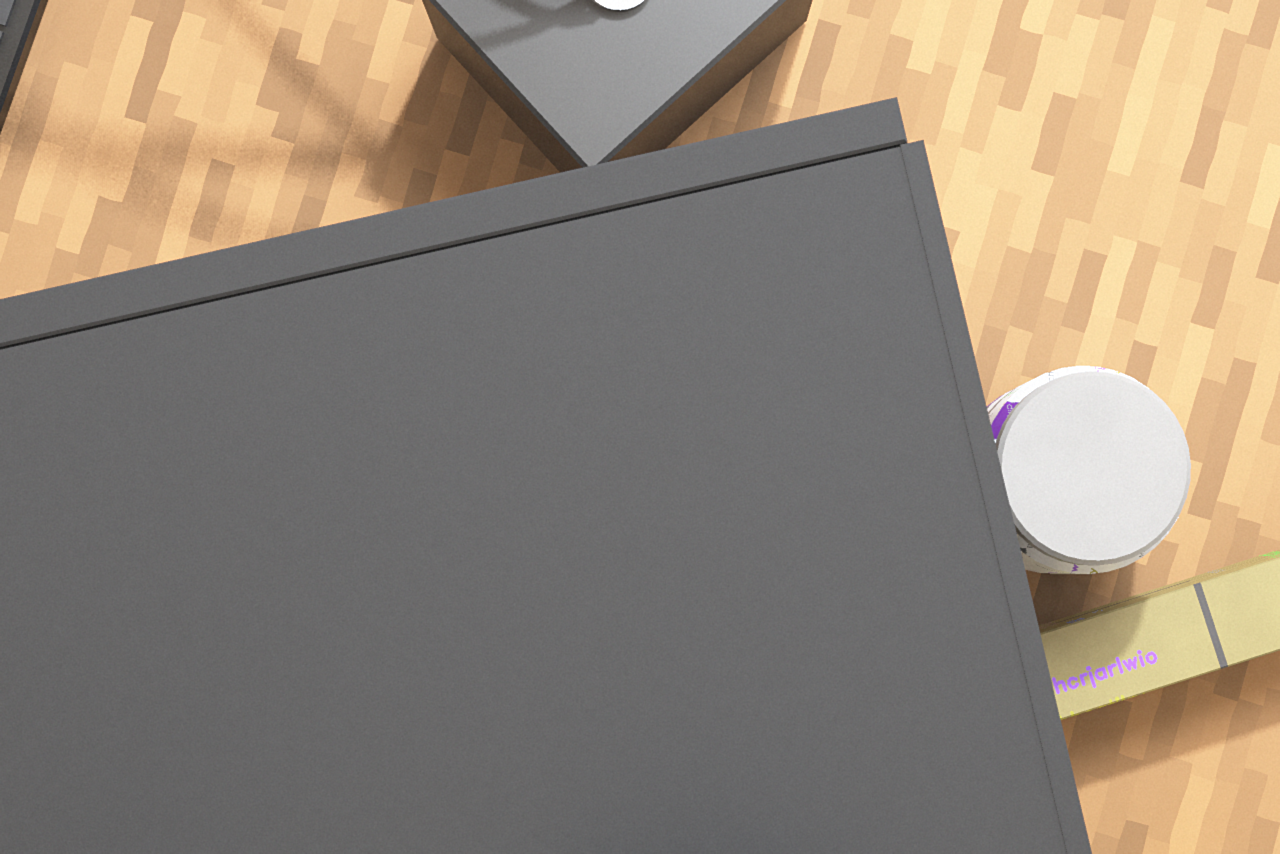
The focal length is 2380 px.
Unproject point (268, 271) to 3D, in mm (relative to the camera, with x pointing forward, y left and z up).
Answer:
(708, 110, 46)

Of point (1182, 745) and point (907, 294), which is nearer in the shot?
point (907, 294)

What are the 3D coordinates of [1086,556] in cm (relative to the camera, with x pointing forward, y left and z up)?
(93.7, -17.6, -5.1)

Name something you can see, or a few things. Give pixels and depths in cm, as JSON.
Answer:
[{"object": "jar", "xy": [1089, 469], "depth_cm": 94.0}]

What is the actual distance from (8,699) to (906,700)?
0.264m

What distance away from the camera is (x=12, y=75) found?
1.045 meters

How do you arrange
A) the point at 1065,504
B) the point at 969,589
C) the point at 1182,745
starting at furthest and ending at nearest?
1. the point at 1182,745
2. the point at 1065,504
3. the point at 969,589

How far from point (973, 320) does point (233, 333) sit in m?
0.436

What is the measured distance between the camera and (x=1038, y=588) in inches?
41.06

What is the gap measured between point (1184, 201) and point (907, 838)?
17.66 inches

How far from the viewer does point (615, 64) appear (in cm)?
95.9

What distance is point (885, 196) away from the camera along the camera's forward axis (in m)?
0.709

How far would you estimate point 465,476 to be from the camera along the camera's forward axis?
704 millimetres

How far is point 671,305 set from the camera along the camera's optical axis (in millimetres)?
707

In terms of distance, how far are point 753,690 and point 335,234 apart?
0.183 m

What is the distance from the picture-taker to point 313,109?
1.057 meters

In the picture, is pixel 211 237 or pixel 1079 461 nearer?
pixel 1079 461

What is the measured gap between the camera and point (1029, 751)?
69.9 centimetres
